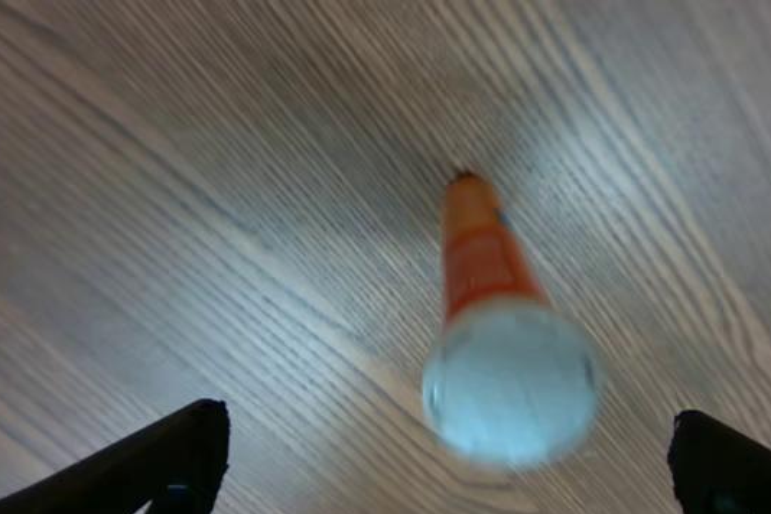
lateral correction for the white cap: Right by 1.3 cm
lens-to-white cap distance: 8.7 cm
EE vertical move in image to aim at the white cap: Up
